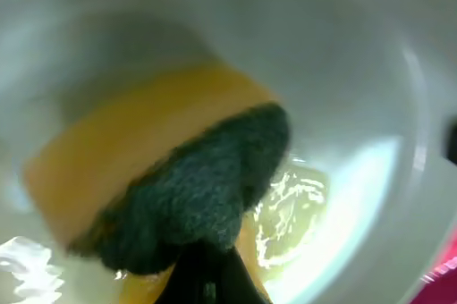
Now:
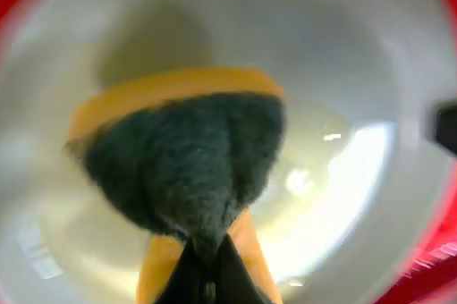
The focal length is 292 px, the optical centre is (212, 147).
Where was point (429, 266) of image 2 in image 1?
[430, 281]
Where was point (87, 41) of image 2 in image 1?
[18, 52]
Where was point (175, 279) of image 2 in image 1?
on the gripper
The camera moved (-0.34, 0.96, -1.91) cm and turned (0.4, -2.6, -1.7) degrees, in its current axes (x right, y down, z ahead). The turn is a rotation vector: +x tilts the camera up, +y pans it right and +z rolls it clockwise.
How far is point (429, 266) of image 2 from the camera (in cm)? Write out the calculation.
In image 1: (430, 281)
Lens distortion: small
Without the rotation = (430, 281) rotated by (-0.4, 2.6, 1.7) degrees = (448, 295)
Shift in y = 295 - 266 = 29 px
Pixels from centre = 295 - 147 = 148 px
Depth = (focal length × move down - pixels from centre × move ahead) / shift = (292 × 0.96 - 148 × (-1.91)) / 29 = (280.32 - (-282.68)) / 29 = 563 / 29 = 19.4 cm
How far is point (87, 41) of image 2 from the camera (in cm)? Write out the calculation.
In image 1: (18, 52)
Lens distortion: small
Without the rotation = (18, 52) rotated by (-0.4, 2.6, 1.7) degrees = (40, 52)
Shift in x = 40 - 87 = -47 px
Pixels from centre = 40 - 212 = -172 px
Depth = (focal length × move right - pixels from centre × move ahead) / shift = (292 × (-0.34) - (-172) × (-1.91)) / (-47) = (-99.28 - 328.52) / (-47) = -427.8 / (-47) = 9.1 cm
